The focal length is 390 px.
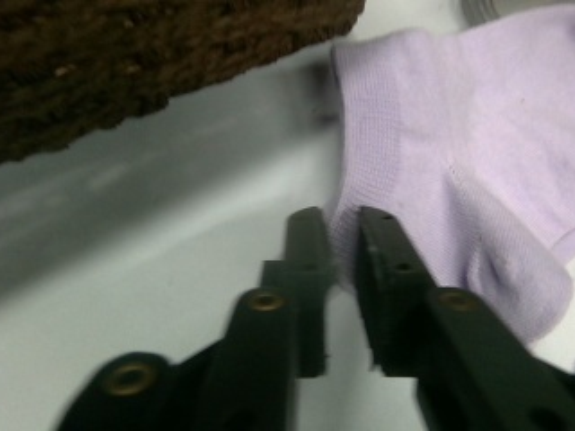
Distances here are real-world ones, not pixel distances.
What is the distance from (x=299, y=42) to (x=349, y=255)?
0.256 feet

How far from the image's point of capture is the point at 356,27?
5.95 inches

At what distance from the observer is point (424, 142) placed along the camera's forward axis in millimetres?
107

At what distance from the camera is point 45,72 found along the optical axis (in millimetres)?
85

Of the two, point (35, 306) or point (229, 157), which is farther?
point (229, 157)

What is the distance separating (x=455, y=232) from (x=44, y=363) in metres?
0.106

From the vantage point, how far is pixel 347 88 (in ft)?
0.351

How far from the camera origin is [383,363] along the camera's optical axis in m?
0.073

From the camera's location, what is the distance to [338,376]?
0.342 feet

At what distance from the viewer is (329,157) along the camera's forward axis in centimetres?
12.8

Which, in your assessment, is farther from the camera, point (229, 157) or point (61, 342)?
point (229, 157)

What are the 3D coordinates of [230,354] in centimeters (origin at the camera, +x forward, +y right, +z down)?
(5.7, -0.8, 2.0)

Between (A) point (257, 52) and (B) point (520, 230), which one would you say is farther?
(A) point (257, 52)

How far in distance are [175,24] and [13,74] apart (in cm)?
3.7

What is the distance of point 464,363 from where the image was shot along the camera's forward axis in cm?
5.2

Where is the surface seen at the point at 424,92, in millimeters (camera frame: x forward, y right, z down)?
(110, 40, -35)

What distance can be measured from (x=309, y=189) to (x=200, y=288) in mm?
45

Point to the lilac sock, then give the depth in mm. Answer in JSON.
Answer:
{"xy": [498, 151], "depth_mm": 126}
